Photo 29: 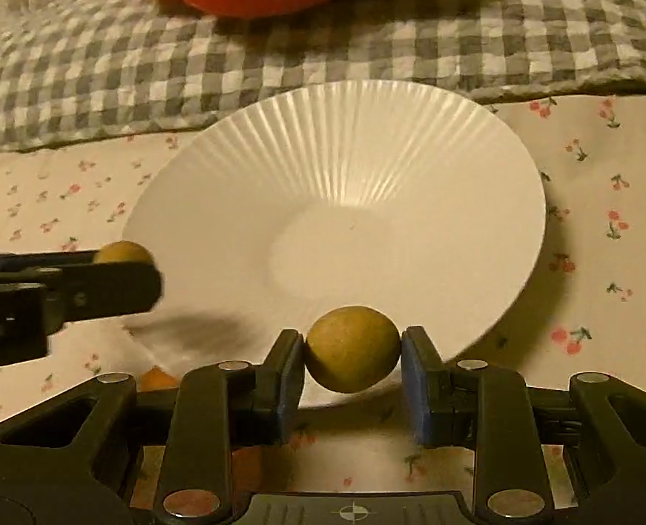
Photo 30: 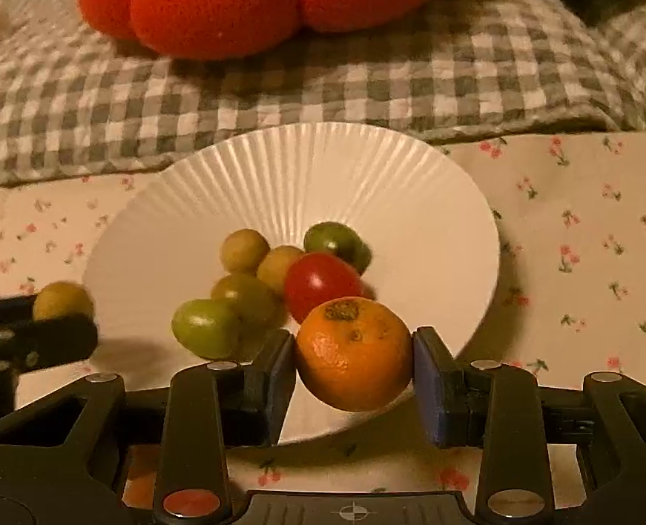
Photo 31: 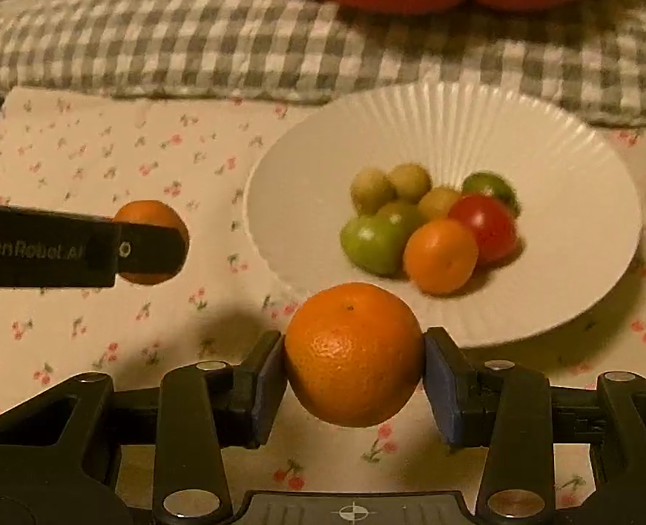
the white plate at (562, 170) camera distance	303 millimeters
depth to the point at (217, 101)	444 millimeters
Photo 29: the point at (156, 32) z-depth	411 millimeters
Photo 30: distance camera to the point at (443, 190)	285 millimeters
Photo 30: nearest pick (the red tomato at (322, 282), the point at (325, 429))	the point at (325, 429)
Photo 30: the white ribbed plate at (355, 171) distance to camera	319 millimeters
